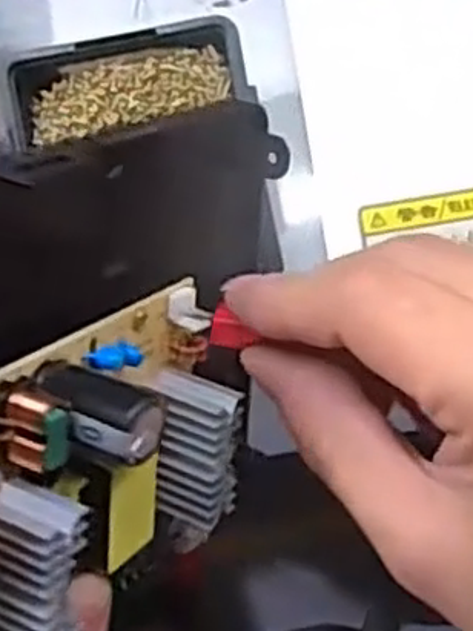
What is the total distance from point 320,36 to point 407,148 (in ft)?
0.254

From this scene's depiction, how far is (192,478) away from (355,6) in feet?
1.151

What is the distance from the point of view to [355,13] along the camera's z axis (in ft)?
1.728

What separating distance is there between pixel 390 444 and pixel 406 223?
0.287m

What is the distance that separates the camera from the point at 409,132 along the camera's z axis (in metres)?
0.520

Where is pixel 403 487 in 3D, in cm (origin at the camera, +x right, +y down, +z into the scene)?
(3.7, 3.8, 22.4)

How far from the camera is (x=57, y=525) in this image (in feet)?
0.675

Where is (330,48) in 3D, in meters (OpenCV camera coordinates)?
(0.050, -0.144, 0.524)

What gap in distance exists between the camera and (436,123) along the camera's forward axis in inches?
20.55

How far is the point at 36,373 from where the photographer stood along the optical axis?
0.223 m

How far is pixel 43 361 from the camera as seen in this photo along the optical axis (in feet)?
0.740

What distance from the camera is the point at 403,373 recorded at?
20.3cm

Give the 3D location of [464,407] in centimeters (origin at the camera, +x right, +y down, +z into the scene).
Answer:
(4.5, 1.8, 19.6)

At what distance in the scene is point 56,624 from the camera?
217 mm

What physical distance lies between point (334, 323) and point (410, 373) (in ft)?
0.070

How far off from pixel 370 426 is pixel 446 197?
0.292 metres

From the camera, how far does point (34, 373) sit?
0.222 metres
